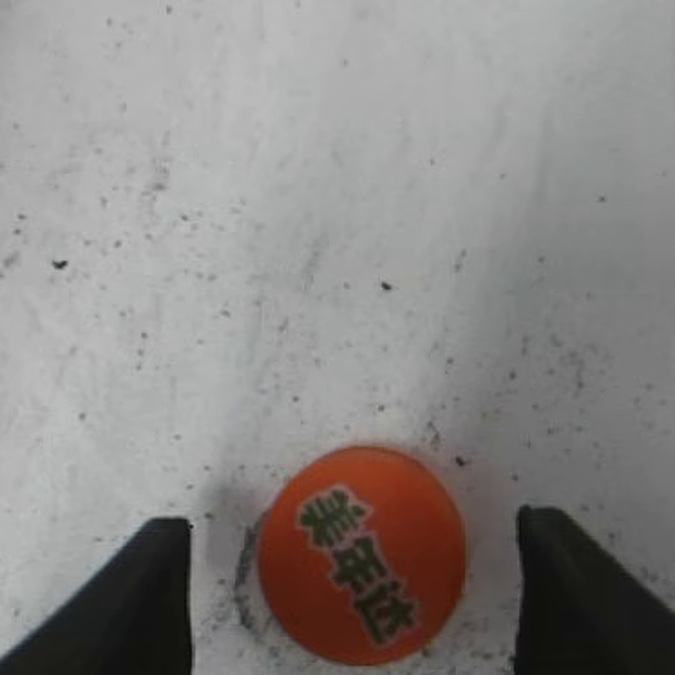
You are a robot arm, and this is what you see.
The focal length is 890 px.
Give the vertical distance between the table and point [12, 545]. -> 0.000 meters
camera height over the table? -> 0.129 meters
